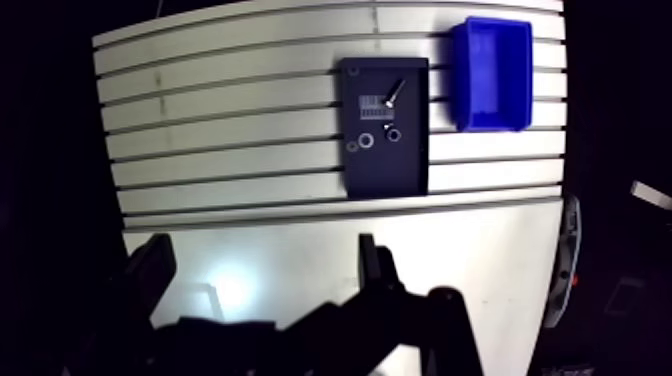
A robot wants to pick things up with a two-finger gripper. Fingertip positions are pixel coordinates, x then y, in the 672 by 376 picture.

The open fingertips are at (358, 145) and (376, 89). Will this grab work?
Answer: No

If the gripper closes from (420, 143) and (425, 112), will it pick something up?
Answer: No

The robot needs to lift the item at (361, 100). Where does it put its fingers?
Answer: [[337, 119], [397, 116]]

